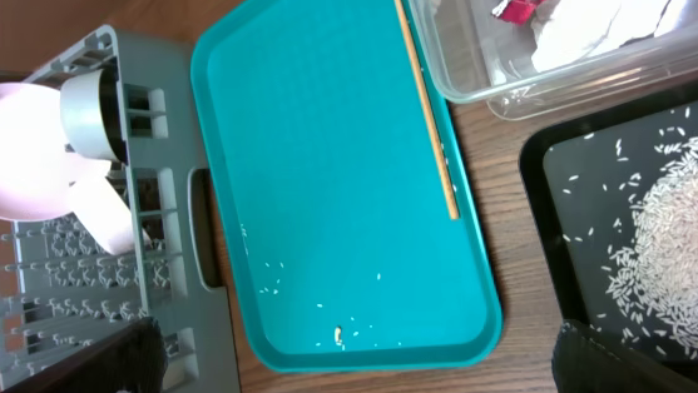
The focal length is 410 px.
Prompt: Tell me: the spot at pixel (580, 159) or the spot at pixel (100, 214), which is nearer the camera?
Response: spot at pixel (580, 159)

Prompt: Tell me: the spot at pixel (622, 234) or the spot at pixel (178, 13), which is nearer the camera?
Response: spot at pixel (622, 234)

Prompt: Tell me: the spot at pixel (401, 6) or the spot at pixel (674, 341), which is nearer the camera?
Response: spot at pixel (674, 341)

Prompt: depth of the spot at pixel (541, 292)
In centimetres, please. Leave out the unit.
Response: 31.7

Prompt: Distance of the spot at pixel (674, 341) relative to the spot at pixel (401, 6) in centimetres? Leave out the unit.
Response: 33.3

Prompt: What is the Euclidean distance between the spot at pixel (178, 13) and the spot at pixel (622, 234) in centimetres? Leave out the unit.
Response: 56.9

